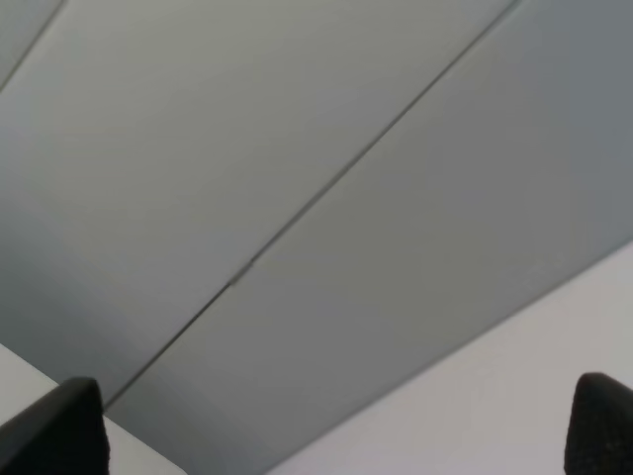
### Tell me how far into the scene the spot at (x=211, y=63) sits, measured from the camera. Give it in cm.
It's about 63.1 centimetres away.

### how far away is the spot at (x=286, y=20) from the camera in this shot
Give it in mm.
I'd say 604 millimetres.

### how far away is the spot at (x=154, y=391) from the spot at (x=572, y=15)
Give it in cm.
I get 68.9 centimetres.

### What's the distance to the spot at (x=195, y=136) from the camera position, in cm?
Somewhere near 66.9 centimetres.

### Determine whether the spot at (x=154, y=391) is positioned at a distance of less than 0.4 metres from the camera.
no

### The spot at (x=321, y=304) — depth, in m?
0.750 metres, roughly.

